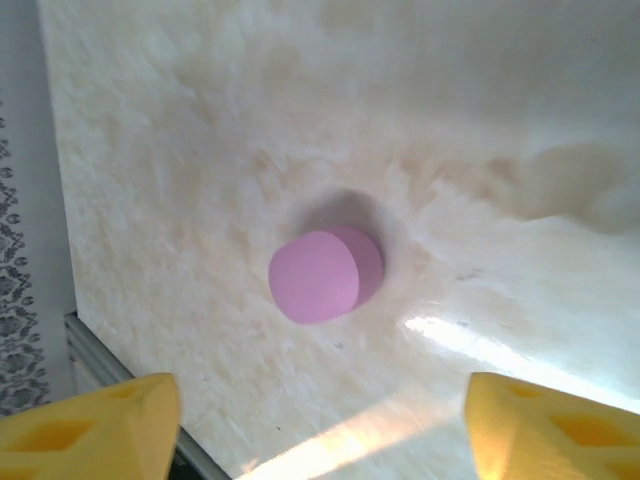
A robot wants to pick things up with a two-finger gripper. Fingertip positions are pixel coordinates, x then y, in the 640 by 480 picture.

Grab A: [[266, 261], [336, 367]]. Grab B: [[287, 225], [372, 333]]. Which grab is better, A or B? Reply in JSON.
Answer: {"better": "B", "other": "slips"}

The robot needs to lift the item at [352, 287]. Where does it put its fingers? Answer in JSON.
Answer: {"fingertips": [[311, 212], [357, 331]]}

